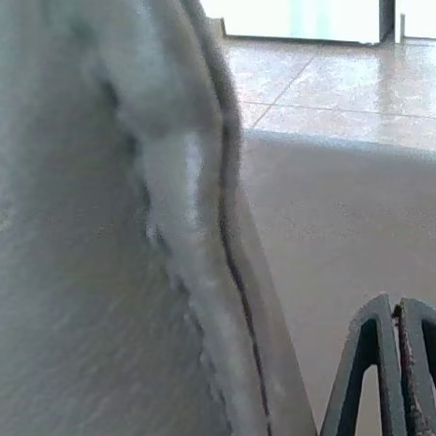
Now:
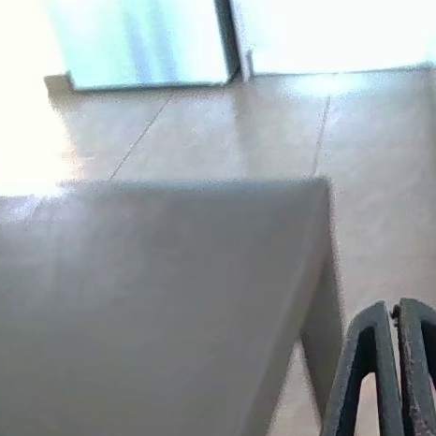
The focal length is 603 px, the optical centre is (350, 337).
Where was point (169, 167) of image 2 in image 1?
[310, 125]
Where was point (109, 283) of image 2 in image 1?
[306, 249]
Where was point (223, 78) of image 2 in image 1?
[373, 38]
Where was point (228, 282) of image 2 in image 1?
out of view
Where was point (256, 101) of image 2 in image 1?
[404, 66]
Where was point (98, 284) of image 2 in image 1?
[295, 248]
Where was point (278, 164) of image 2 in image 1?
[421, 134]
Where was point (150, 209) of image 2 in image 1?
[348, 171]
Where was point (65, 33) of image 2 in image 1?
out of view
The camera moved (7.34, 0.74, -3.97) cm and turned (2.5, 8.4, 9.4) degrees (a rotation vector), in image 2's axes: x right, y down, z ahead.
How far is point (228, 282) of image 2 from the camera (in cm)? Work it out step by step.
Same point in image 1: out of view, so can't triangulate
Depth by eye ≈ 39.4 cm
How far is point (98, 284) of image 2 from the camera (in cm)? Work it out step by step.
Same point in image 1: (295, 248)
Lens distortion: small
Without the rotation = (295, 248) rotated by (-2.5, -8.4, -9.4) degrees = (193, 290)
Shift in x = 193 - 98 = 95 px
Pixels from centre = 193 - 350 = -157 px
Depth = (focal length × move right - pixels from centre × move ahead) / shift = (603 × 7.34 - (-157) × (-3.97)) / 95 = (4426.02 - 623.29) / 95 = 3802.73 / 95 = 40.0 cm
